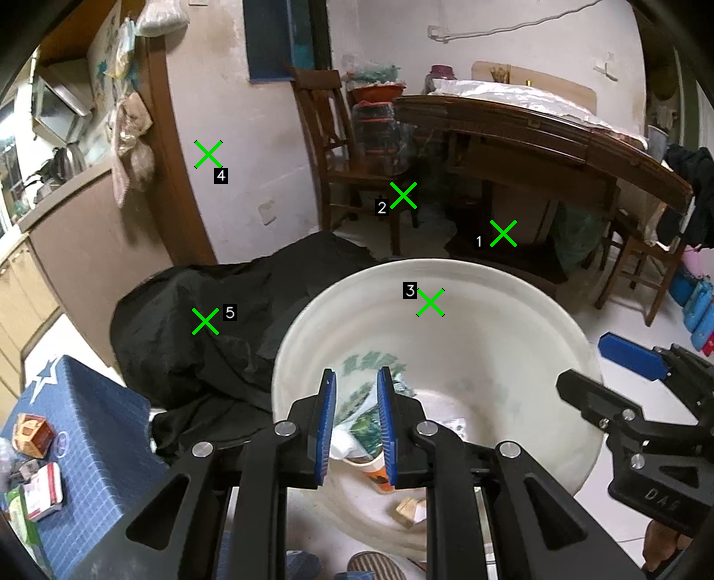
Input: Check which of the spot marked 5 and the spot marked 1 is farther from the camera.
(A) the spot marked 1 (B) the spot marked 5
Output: (A)
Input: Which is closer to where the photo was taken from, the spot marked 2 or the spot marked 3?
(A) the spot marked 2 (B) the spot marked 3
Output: (B)
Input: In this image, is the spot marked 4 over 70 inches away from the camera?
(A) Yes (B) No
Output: (B)
